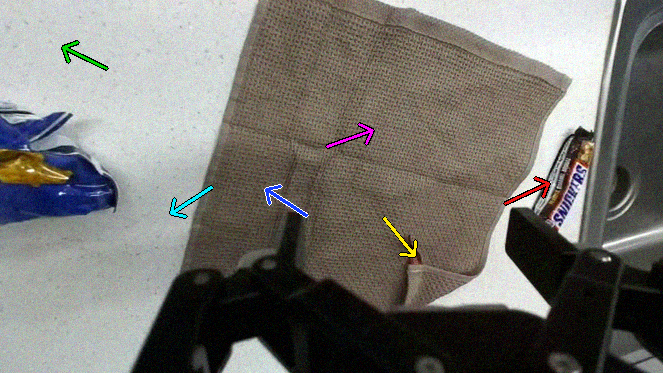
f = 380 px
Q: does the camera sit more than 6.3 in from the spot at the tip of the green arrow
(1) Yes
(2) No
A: 1
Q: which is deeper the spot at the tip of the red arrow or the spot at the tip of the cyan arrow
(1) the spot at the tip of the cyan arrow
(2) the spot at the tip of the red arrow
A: 2
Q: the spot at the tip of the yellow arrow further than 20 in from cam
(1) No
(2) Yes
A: 1
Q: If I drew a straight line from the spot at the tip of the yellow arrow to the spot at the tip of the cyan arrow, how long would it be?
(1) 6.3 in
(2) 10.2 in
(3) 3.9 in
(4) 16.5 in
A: 2
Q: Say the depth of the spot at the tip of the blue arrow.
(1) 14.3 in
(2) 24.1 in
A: 1
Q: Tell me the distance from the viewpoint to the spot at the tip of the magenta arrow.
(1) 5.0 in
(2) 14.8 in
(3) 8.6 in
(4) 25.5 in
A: 2
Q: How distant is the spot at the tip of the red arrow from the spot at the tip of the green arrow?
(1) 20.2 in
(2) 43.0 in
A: 1
